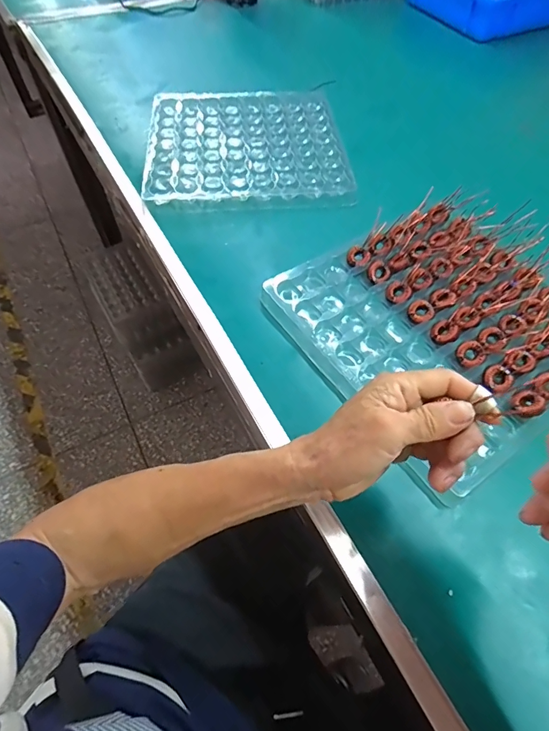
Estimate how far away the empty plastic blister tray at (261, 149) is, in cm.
65.0
